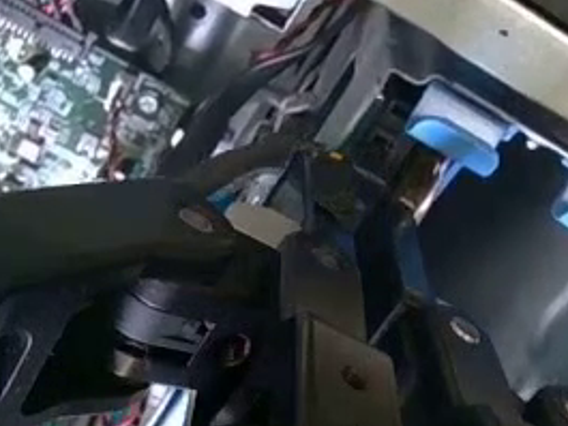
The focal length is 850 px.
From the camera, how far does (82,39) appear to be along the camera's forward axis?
282 mm

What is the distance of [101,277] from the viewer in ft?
0.31

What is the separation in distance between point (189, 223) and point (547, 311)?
0.12 metres

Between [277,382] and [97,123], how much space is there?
0.23 metres

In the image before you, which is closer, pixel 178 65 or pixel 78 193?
pixel 78 193

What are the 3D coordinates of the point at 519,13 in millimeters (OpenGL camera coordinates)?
(34, 28, -121)

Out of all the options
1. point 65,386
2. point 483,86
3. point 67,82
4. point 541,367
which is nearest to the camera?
point 65,386

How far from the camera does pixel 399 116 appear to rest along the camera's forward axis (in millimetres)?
147

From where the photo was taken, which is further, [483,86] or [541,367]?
[541,367]

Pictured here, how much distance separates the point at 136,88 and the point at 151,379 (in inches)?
7.94

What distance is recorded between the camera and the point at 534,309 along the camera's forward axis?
20.4 cm

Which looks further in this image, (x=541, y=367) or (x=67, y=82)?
(x=67, y=82)

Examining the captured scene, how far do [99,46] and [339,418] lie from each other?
0.750 ft

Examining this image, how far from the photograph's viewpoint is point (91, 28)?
0.929 ft

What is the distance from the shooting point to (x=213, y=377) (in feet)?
0.36

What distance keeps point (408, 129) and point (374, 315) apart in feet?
0.11

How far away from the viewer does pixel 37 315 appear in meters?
0.09

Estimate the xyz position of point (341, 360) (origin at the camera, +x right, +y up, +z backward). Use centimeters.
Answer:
(0.6, -1.6, -9.2)

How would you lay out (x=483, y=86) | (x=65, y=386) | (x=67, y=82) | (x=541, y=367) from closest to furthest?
(x=65, y=386) < (x=483, y=86) < (x=541, y=367) < (x=67, y=82)

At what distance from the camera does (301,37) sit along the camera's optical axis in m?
0.20

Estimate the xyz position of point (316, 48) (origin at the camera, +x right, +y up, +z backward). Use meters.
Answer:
(0.008, 0.039, -0.201)

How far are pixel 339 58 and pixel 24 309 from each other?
0.12m

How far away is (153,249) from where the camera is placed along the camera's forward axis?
0.10 m
